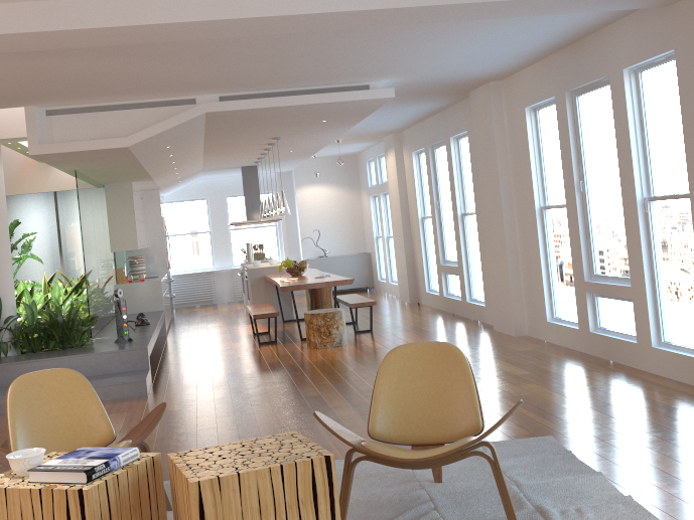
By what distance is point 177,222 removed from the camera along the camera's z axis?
18.1 meters

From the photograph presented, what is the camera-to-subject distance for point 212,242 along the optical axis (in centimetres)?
1812

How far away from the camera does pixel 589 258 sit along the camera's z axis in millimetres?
7921

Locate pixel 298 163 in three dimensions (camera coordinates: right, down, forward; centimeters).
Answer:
(-88, -175, 1610)

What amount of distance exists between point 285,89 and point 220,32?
3021 millimetres

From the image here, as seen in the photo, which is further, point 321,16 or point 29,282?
point 29,282

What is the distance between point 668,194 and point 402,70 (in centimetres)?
268

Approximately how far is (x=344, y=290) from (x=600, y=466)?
13.3m

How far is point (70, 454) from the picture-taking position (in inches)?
142

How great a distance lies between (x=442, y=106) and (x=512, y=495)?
7443mm

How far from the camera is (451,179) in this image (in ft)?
38.0

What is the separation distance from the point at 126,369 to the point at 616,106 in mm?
5074

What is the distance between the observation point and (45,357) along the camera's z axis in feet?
28.2

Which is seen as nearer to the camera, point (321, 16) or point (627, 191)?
point (321, 16)

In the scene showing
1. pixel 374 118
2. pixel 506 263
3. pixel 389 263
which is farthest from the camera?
pixel 389 263

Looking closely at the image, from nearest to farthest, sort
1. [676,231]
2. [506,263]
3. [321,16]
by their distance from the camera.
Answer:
[321,16], [676,231], [506,263]

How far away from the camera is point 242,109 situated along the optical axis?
27.0 feet

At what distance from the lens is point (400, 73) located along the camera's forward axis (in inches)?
325

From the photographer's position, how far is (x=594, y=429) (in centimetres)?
543

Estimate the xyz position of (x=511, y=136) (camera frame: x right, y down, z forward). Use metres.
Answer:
(1.71, -1.29, 9.30)

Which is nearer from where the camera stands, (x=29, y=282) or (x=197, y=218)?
(x=29, y=282)

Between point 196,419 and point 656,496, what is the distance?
145 inches

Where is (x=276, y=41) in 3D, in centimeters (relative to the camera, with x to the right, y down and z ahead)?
(-50, -155, 625)
